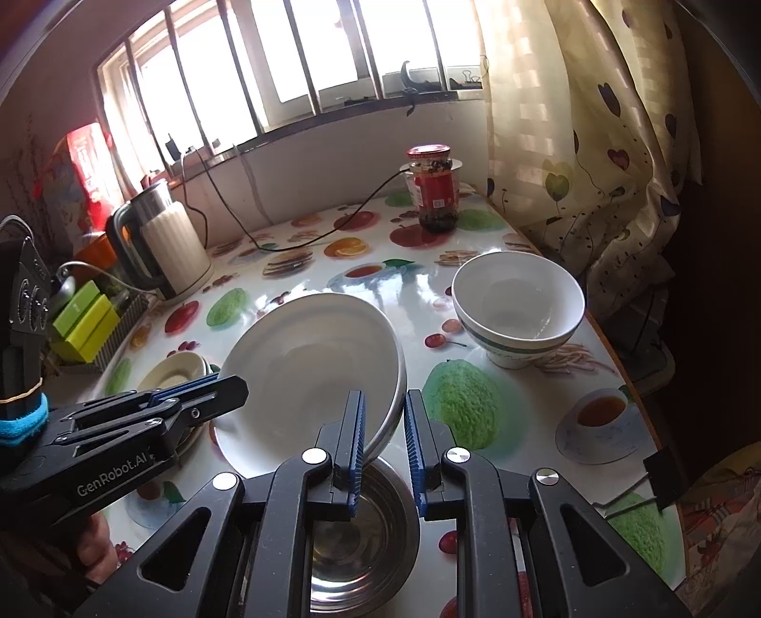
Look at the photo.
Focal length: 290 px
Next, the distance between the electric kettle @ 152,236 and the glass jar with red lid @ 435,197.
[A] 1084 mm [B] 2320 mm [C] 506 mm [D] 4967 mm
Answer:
C
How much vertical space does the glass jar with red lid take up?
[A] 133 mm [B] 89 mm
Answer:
A
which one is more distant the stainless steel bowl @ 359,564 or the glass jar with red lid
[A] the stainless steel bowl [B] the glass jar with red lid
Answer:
B
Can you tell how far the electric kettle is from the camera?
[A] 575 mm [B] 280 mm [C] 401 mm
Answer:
C
